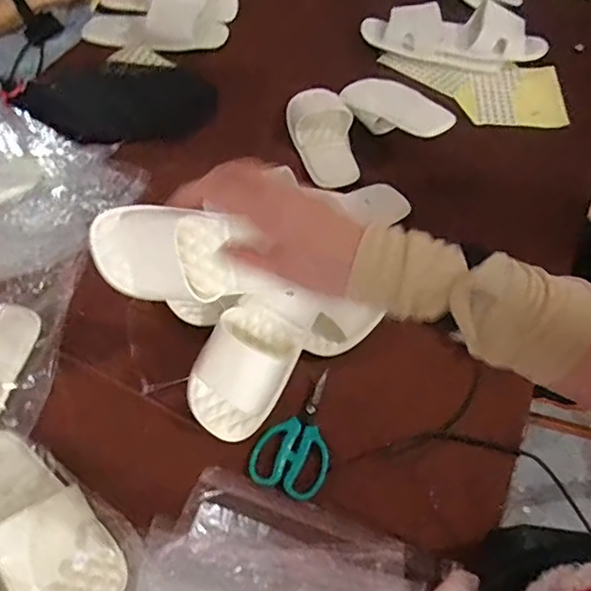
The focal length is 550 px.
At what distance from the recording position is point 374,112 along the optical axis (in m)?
0.879

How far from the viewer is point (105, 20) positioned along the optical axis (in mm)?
1102

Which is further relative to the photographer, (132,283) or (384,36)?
(384,36)

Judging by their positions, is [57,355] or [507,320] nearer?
[507,320]

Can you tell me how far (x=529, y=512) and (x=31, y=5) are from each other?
4.994ft

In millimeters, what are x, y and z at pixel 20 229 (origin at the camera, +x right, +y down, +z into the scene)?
(-385, -90, 786)

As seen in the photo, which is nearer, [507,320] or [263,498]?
[507,320]

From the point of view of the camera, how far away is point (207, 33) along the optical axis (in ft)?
3.538

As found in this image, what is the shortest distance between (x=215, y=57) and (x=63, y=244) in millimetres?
506

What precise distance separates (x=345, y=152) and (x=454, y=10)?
21.01 inches

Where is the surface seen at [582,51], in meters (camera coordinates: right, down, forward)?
(0.553, -0.466, 1.080)

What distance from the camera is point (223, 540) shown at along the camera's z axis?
542mm

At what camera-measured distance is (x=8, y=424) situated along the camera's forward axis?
62.5 cm

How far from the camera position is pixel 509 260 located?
345 millimetres

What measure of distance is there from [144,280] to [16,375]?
210 millimetres

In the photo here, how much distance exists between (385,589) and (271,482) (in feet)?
0.531

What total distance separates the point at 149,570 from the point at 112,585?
3.6 centimetres

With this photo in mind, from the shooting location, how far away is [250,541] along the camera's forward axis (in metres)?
0.548

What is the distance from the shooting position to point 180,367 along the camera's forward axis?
0.694 m

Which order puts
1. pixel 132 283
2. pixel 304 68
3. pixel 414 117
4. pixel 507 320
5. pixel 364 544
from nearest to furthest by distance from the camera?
pixel 507 320 < pixel 364 544 < pixel 132 283 < pixel 414 117 < pixel 304 68

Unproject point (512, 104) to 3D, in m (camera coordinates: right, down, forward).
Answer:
(0.383, -0.334, 0.987)

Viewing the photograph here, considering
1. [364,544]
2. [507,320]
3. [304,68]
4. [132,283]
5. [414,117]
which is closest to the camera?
[507,320]

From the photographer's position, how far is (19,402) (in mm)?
642
